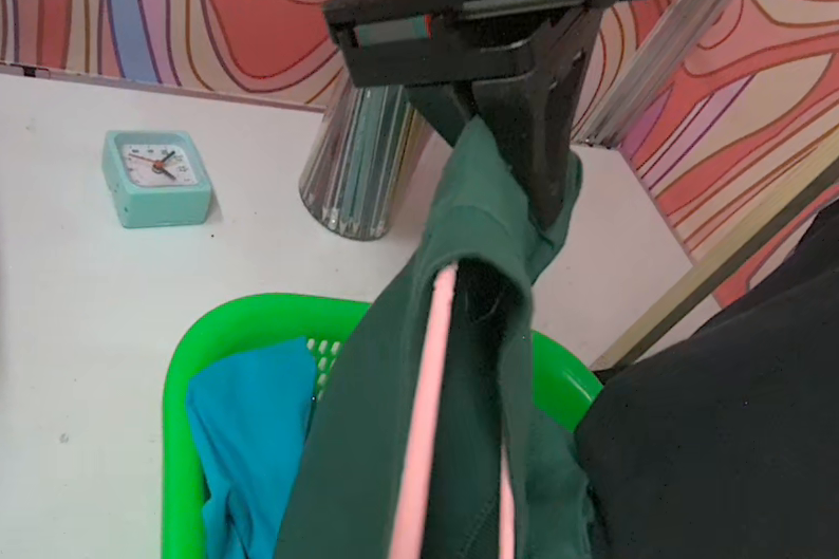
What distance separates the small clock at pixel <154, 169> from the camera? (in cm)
Close to 48.8 centimeters.
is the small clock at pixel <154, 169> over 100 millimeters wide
no
